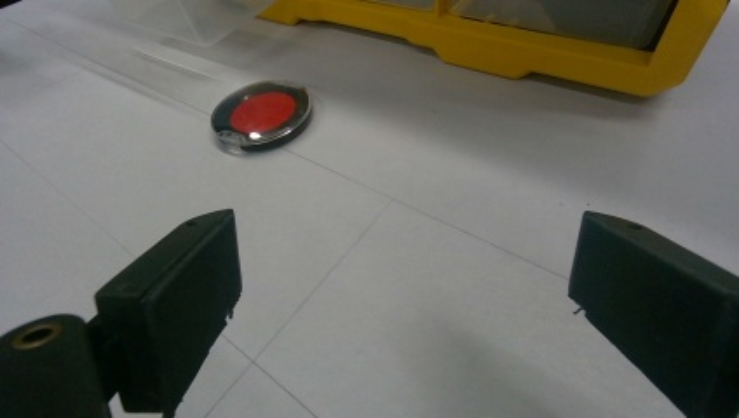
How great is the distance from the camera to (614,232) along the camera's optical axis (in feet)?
0.26

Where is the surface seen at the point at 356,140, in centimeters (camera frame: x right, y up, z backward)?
(-0.7, 3.9, -21.5)

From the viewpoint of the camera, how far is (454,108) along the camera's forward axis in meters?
0.22

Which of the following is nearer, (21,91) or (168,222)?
(168,222)

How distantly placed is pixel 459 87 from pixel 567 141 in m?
0.07

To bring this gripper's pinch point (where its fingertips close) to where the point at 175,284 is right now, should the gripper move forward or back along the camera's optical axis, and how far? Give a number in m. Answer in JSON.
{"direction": "back", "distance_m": 0.048}

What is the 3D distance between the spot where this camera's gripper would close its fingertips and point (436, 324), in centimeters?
5.1

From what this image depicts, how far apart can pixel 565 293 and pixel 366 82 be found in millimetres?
174

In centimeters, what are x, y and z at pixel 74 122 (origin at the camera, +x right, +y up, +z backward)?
(-20.7, 6.0, -26.4)

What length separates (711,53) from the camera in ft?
0.75

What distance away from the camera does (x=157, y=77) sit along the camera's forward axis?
11.43 inches

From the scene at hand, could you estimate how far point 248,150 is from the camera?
0.724 ft

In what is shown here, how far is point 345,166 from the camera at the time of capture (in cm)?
20.3

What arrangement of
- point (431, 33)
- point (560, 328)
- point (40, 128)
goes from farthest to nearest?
point (40, 128), point (431, 33), point (560, 328)

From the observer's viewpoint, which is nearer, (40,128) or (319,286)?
(319,286)

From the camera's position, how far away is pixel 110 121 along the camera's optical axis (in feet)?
0.85

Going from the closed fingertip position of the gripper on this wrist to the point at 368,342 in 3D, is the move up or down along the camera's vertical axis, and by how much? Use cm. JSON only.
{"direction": "down", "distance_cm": 4.4}

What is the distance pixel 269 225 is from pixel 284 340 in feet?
0.20

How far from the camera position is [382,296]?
0.15 meters

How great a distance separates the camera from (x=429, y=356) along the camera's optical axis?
0.14m

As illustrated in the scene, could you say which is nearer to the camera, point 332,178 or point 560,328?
point 560,328

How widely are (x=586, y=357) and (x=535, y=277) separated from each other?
33mm

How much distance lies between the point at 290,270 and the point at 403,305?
5.2cm

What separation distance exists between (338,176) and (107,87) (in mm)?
220

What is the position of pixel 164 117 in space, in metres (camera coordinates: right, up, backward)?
(-0.138, 0.062, -0.255)

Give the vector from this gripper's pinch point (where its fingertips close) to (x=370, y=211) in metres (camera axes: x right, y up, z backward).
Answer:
(-0.008, 0.005, -0.069)

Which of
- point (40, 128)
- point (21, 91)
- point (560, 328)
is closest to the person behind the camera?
point (560, 328)
